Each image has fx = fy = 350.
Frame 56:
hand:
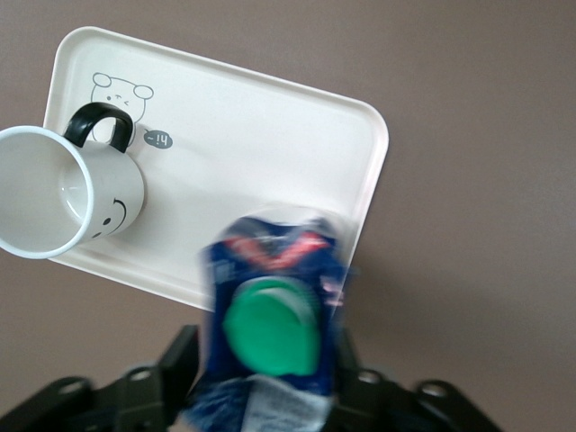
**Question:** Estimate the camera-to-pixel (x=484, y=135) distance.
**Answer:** 30.2 cm

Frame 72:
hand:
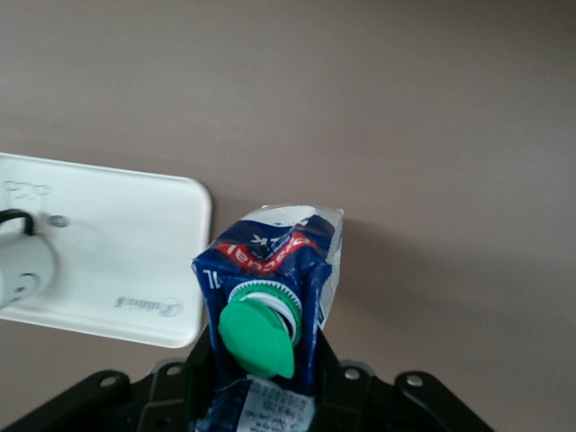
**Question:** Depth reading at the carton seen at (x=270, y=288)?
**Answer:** 11.8 cm

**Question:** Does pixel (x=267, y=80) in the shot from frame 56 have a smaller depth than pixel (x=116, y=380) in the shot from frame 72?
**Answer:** no

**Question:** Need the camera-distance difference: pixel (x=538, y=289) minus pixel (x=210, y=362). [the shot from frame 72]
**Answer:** 27.4 cm

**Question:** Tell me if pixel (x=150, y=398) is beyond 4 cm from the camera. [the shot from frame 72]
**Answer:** yes

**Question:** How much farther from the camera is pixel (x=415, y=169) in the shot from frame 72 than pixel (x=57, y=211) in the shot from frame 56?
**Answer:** 9.2 cm

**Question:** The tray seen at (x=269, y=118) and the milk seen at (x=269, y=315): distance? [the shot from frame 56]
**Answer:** 22.7 cm

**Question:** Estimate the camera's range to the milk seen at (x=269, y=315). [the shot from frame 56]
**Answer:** 12.4 cm

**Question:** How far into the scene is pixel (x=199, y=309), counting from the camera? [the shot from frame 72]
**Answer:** 44.1 cm

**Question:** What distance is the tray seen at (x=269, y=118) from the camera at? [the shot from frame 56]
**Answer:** 31.3 cm

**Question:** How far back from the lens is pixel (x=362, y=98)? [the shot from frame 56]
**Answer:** 30.6 cm

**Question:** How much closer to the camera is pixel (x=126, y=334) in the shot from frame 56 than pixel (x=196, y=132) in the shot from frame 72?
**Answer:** 6.7 cm

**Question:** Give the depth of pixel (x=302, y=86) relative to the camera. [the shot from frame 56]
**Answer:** 30.6 cm

